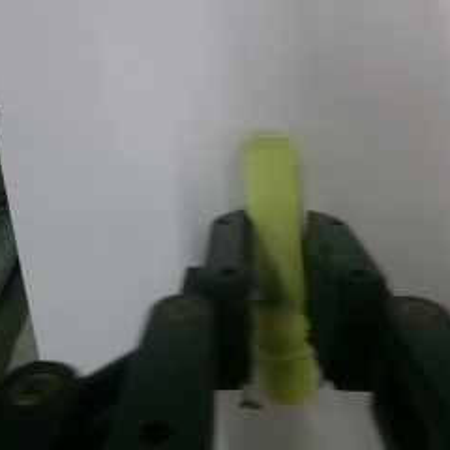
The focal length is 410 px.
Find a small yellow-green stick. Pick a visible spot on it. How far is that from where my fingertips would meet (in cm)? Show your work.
Where the fingertips would meet: pixel (267, 255), depth ≈ 11.2 cm
Small yellow-green stick: pixel (284, 355), depth ≈ 9.1 cm
Forward = object depth - fingertip depth = 9.1 - 11.2 = -2.1 cm
Right of the fingertips ≈ 0.2 cm
Down from the fingertips ≈ 2.1 cm
Straight-line distance = √(forward² + right² + down²) = √((-2.1)² + 0.2² + 2.1²) = 3.0 cm
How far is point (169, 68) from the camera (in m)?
0.112
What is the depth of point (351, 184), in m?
0.112
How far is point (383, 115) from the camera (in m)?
0.112
